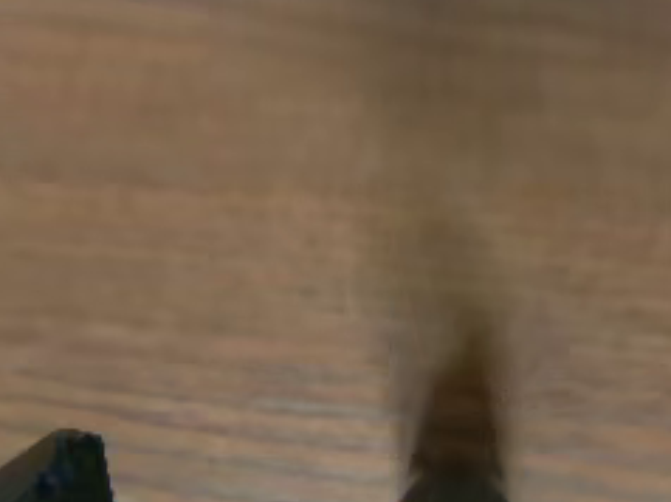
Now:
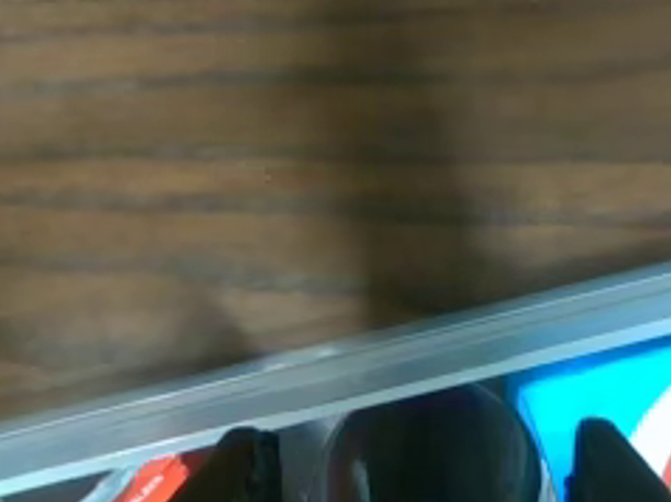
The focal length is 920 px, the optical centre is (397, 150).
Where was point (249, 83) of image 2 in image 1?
out of view
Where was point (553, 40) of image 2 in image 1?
out of view
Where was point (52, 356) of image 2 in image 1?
out of view
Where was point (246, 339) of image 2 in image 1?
out of view
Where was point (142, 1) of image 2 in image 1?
out of view
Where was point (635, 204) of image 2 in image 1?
out of view
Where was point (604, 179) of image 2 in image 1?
out of view
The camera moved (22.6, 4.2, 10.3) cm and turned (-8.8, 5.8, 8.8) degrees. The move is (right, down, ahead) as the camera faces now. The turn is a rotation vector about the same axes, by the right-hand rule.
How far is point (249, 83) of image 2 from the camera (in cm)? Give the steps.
In image 1: out of view, so can't triangulate
Estimated depth ≈ 20.8 cm
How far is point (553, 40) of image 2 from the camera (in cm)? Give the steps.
In image 1: out of view, so can't triangulate
Estimated depth ≈ 21.1 cm
